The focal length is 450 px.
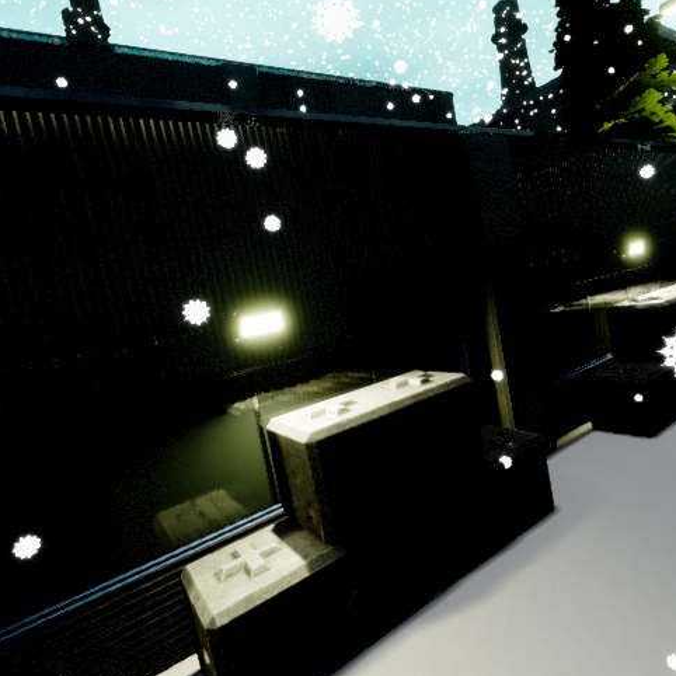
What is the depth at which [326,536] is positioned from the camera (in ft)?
12.4

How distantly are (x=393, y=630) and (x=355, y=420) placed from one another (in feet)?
6.31

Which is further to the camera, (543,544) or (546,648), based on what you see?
(543,544)

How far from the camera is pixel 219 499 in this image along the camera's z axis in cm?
465

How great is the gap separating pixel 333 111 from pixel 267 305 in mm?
11963

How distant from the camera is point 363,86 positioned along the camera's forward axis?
1506 centimetres

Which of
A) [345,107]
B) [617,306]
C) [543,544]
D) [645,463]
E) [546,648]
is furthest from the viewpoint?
[345,107]

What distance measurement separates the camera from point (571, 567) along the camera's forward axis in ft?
13.9

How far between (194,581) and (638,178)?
1053 cm

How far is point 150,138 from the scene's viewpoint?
4.26 metres

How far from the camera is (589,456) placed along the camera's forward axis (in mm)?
6400

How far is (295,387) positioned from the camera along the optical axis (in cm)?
507

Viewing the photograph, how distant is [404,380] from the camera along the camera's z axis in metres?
4.73

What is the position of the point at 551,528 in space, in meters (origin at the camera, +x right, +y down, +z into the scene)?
(2.42, 2.14, 4.93)

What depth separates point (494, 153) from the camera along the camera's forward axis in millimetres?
6297

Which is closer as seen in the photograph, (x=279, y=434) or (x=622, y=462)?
(x=279, y=434)

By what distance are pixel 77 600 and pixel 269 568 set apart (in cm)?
165

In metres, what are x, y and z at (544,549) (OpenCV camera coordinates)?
(2.19, 2.22, 4.61)

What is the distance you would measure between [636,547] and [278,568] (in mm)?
3498

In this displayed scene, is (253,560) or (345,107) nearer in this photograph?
(253,560)

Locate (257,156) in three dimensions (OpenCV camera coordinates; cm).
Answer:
(-64, -149, 369)

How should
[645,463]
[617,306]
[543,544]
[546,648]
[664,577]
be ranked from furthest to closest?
1. [617,306]
2. [645,463]
3. [543,544]
4. [664,577]
5. [546,648]

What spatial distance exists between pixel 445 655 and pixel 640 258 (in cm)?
862
